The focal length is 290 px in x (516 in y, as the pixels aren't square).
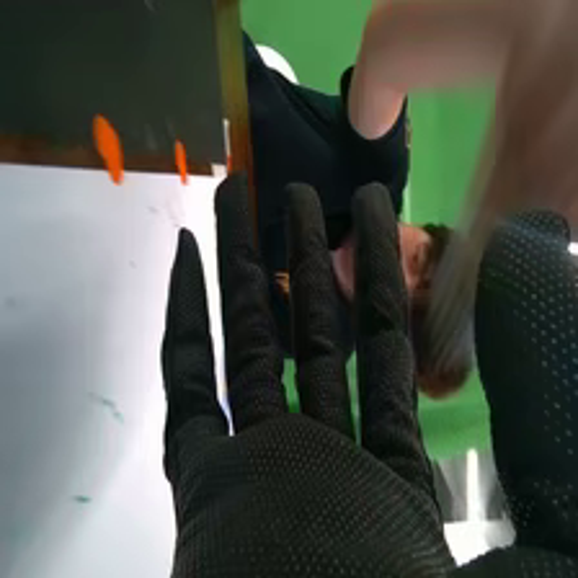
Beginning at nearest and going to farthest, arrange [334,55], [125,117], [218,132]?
[125,117], [218,132], [334,55]

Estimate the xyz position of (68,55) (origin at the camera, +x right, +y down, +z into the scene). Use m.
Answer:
(-0.108, -0.063, 0.139)

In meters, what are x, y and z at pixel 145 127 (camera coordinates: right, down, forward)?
(-0.099, -0.061, 0.197)

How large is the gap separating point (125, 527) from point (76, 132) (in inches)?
4.69

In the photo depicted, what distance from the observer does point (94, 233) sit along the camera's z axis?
5.85 inches

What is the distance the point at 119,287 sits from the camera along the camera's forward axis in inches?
6.47

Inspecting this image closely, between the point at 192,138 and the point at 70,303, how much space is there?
6.16 inches

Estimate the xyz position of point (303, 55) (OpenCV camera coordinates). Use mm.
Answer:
(48, -551, 1229)

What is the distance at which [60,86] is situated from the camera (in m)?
0.13

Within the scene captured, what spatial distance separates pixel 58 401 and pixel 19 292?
0.098 feet

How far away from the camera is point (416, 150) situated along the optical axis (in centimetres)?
136.3

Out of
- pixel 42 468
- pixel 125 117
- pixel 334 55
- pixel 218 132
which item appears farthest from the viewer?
pixel 334 55

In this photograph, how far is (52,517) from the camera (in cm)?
12.0

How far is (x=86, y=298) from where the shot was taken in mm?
141

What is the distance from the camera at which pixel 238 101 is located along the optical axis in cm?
43.7

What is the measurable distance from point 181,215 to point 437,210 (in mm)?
1438

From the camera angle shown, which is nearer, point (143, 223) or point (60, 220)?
point (60, 220)

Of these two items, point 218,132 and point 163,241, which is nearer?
point 163,241

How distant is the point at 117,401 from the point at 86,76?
9.7 centimetres

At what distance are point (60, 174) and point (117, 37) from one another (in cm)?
7.0

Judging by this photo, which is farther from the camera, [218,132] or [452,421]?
[452,421]

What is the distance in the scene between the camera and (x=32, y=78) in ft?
0.40

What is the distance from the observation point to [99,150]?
15.5 cm
